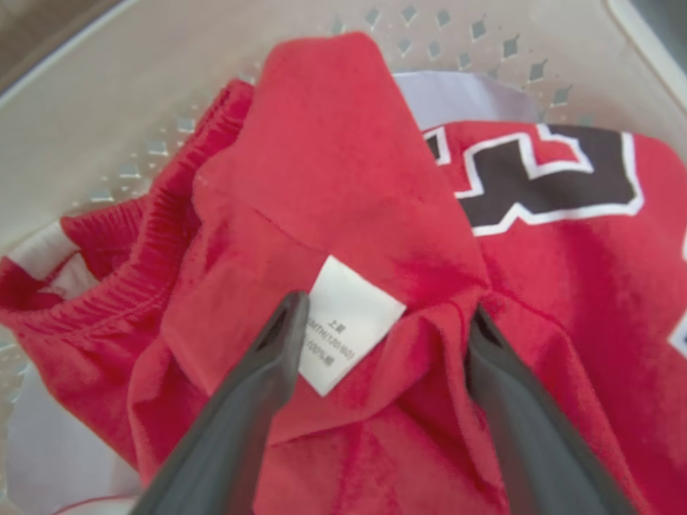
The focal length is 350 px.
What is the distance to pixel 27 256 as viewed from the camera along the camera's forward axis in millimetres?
130

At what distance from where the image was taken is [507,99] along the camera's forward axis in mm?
144

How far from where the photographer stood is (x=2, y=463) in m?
0.148

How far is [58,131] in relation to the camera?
11.3cm

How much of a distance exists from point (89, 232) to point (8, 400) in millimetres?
94

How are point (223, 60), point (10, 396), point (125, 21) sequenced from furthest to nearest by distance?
point (10, 396), point (223, 60), point (125, 21)

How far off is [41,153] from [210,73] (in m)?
0.059

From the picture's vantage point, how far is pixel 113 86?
0.113 m

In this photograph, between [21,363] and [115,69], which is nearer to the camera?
[115,69]

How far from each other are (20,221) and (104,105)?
51mm

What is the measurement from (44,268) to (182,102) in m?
0.079

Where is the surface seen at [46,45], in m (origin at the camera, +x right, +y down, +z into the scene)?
(-0.079, -0.057, 0.097)

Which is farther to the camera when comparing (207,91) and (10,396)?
(10,396)

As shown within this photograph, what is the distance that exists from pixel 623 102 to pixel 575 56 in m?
0.022

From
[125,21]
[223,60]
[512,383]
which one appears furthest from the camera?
[223,60]

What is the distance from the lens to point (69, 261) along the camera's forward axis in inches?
5.44

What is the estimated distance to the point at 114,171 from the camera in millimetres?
136

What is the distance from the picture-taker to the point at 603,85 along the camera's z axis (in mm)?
109

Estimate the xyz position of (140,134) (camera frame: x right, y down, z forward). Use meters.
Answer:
(-0.073, -0.044, 0.132)

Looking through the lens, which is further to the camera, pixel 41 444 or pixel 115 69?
pixel 41 444

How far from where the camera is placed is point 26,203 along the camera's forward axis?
0.122m

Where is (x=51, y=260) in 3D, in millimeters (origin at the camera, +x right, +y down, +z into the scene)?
(-108, 1, 134)

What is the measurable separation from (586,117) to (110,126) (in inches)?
6.58
